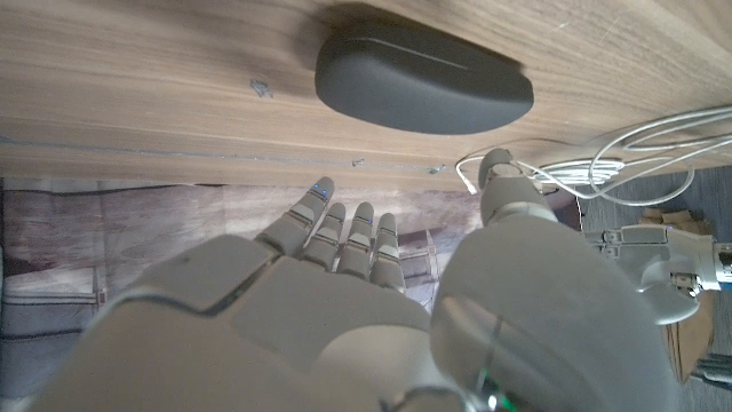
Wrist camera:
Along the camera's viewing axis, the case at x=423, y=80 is 14.3 centimeters out.
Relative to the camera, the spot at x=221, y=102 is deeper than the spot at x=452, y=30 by 7.1 centimeters.
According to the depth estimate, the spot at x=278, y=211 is 64.1 centimeters from the camera.
